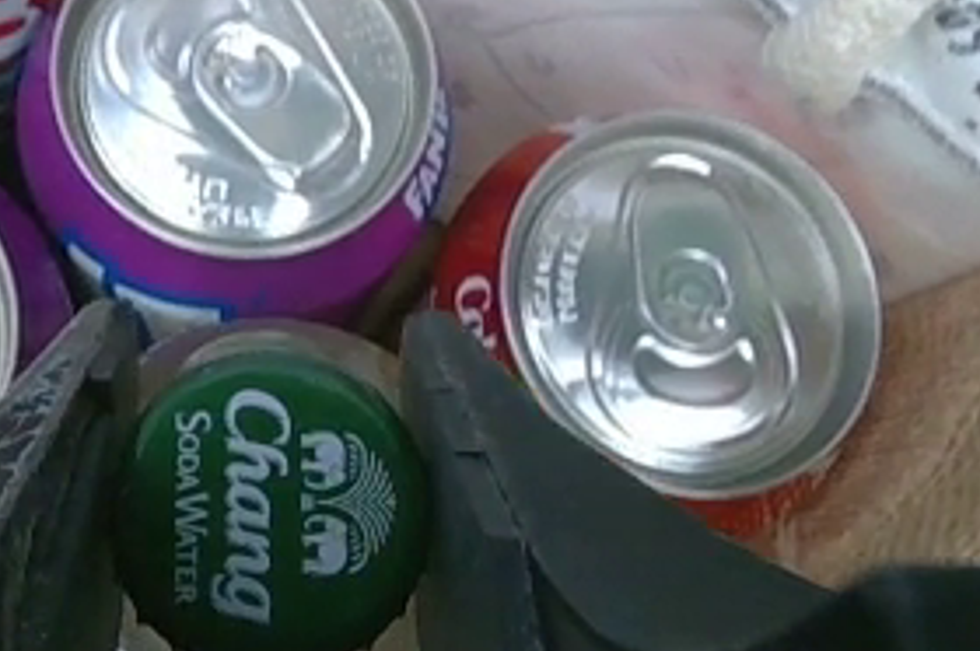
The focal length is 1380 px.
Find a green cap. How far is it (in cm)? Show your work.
Pixel: (271, 502)
Edges: (120, 514), (425, 514)
Span in the image = 425 - 120 = 305 px
Actual span ≈ 2.5 cm
Depth = focal length * actual span / span in the image = 1380 * 2.5 / 305 = 11.3 cm
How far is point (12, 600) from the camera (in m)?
0.08
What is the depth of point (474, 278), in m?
0.19
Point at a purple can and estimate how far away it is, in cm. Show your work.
Pixel: (232, 103)
Edges: (18, 129), (444, 97)
Span in the image = sqrt((444 - 18)^2 + (129 - 97)^2) = 427 px
Actual span ≈ 6.0 cm
Depth = focal length * actual span / span in the image = 1380 * 6.0 / 427 = 19.4 cm
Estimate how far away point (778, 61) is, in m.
0.18
